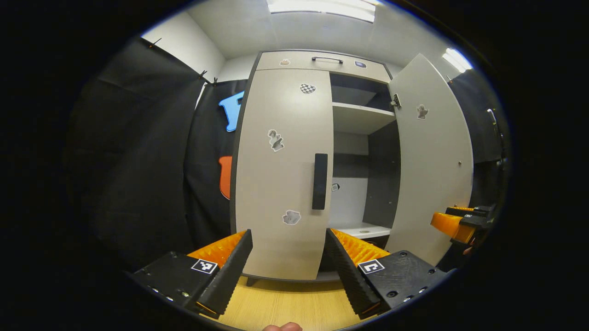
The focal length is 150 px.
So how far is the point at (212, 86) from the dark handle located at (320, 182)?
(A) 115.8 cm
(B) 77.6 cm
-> A
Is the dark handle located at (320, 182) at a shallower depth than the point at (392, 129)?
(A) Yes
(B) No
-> A
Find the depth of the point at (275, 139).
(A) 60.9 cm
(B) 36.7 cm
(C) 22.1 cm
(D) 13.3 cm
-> B
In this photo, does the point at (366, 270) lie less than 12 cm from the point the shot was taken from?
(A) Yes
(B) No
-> A
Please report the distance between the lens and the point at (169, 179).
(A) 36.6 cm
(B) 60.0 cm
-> B
